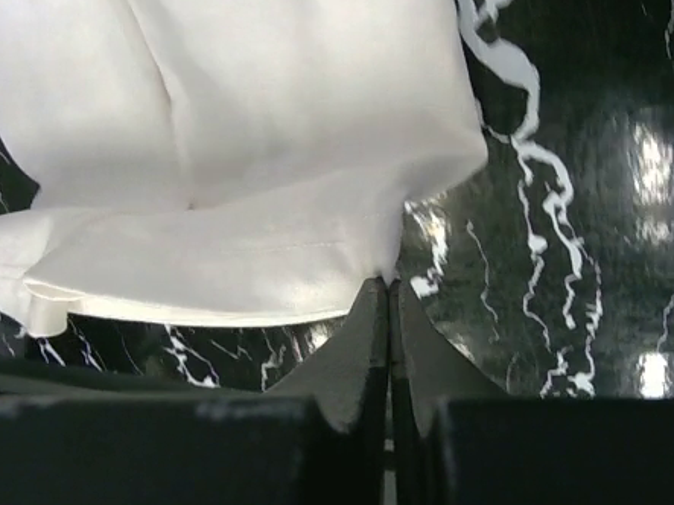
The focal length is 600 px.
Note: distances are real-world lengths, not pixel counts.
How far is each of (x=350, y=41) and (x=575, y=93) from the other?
81 millimetres

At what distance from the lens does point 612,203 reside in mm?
204

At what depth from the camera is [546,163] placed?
20.7 centimetres

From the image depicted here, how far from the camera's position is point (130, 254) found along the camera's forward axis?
0.21 m

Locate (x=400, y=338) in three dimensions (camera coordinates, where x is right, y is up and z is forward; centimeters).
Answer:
(1.1, -1.5, 10.6)

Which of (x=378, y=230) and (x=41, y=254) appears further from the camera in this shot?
(x=41, y=254)

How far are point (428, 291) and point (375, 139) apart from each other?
0.241 feet

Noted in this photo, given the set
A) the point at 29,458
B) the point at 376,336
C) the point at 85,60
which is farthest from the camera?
the point at 85,60

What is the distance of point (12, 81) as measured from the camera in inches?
11.84

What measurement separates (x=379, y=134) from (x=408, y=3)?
4.9cm

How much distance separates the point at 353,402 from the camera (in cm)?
7.9

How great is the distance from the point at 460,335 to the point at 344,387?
0.617ft

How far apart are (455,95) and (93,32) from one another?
0.16m

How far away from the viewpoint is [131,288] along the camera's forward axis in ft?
0.68

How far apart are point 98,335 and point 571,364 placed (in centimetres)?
28.3

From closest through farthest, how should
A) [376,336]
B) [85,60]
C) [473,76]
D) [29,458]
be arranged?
[29,458] → [376,336] → [473,76] → [85,60]

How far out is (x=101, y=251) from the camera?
0.22 meters

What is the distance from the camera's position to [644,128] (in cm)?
18.6

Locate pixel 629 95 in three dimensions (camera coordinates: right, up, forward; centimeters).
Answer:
(9.5, 5.1, 18.3)

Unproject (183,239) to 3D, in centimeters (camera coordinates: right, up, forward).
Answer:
(-5.1, 0.5, 20.4)

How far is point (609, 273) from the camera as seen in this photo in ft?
0.72

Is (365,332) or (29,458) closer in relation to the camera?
(29,458)
